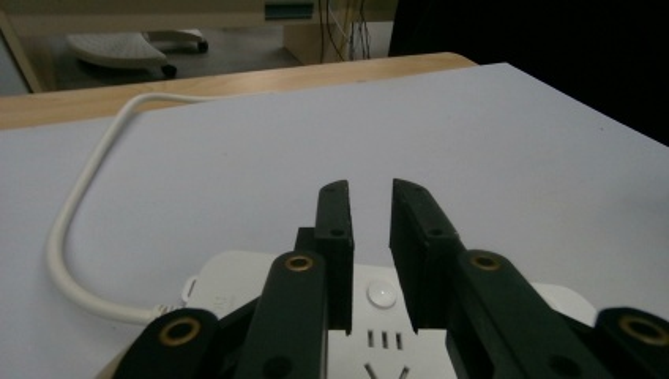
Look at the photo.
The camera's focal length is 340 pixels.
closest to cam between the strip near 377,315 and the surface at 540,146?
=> The strip near 377,315.
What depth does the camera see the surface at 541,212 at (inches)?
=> 10.9 inches.
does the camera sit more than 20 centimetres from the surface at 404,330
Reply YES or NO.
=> NO.
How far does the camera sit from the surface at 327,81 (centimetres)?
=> 42.8 centimetres.
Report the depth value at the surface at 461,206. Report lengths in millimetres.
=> 269 millimetres.
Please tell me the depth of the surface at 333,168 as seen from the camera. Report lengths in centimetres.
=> 28.2 centimetres.
